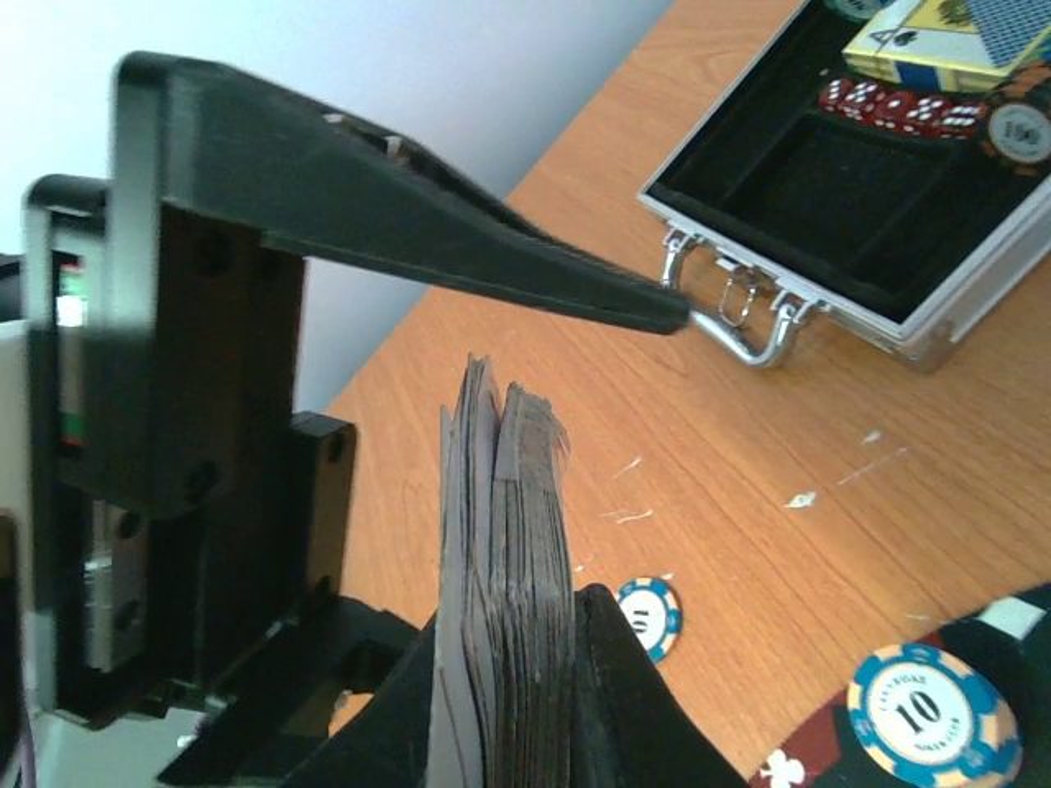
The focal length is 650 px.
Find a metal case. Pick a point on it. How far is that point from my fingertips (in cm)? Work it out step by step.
Where the fingertips would meet: pixel (534, 610), depth ~ 9.6 cm
Metal case: pixel (922, 335), depth ~ 24.3 cm
Forward = object depth - fingertip depth = 24.3 - 9.6 = 14.7 cm
Right of the fingertips ~ 15.0 cm
Down from the fingertips ~ -5.4 cm
Total distance = sqrt(forward**2 + right**2 + down**2) = sqrt(14.7**2 + 15.0**2 + (-5.4)**2) = 21.7 cm
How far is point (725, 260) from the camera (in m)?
0.327
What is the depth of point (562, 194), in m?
0.534
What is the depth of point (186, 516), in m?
0.111
